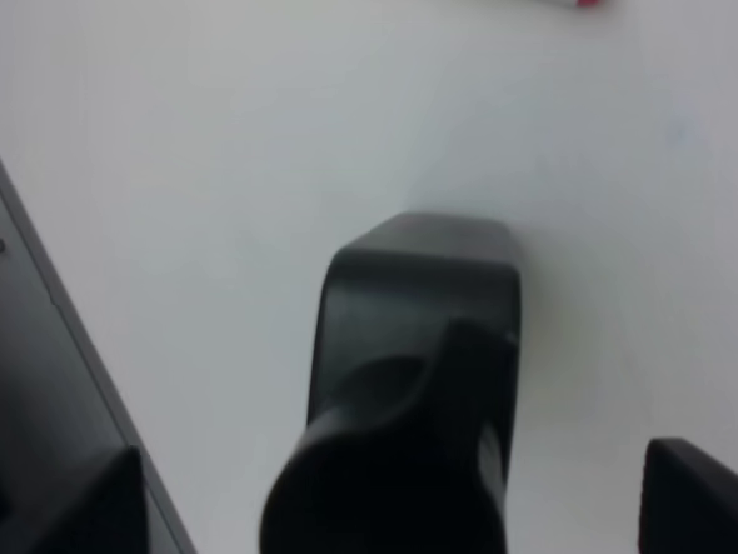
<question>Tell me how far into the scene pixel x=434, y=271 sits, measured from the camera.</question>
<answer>13.1 cm, roughly.</answer>
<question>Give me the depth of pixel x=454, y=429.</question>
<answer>Around 10.0 cm.</answer>
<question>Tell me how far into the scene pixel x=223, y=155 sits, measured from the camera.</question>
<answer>I'd say 22.6 cm.</answer>
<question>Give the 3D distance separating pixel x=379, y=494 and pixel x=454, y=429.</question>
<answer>Roughly 1.3 cm in a straight line.</answer>
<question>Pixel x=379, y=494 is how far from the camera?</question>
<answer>It's 10.0 cm away.</answer>
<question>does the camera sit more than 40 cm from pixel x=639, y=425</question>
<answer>no</answer>
